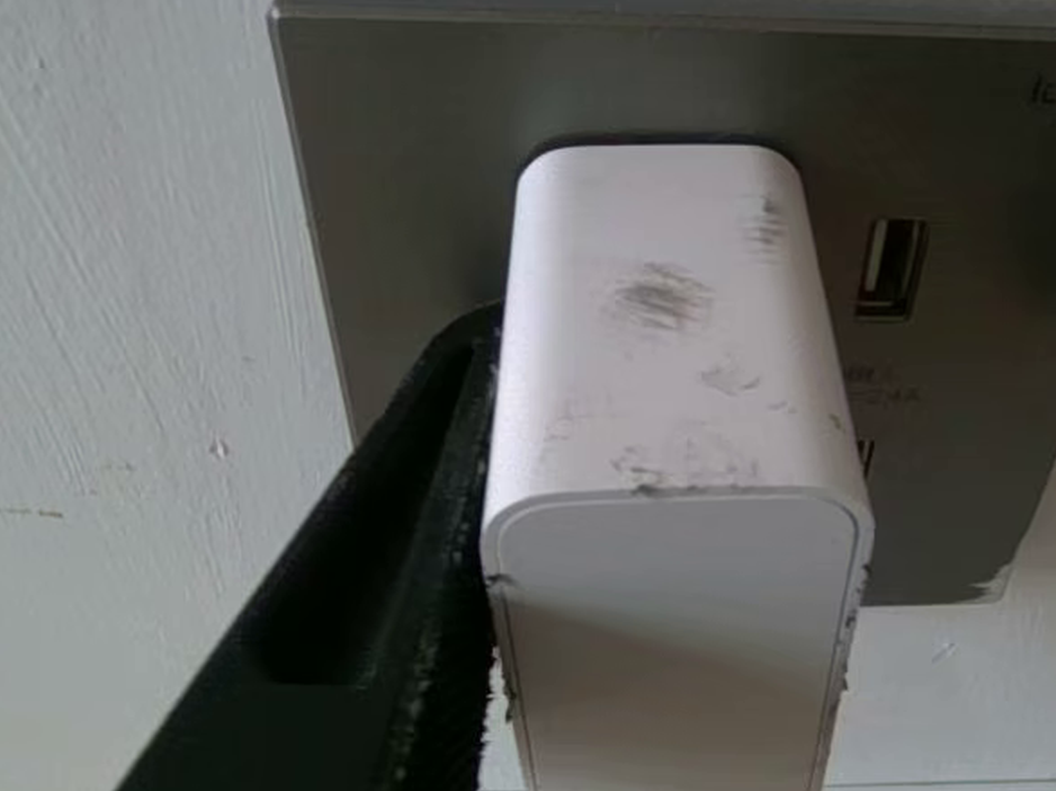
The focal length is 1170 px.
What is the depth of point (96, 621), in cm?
18.0
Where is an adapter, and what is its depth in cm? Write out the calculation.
Position in the image: (670, 480)
Edge pixels: (486, 493), (864, 493)
Apparent size = 864 - 486 = 378 px
Actual size: about 2.7 cm
Depth = focal length * actual size / apparent size = 1170 * 2.7 / 378 = 8.4 cm
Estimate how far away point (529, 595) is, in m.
0.087
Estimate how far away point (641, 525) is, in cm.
8.2
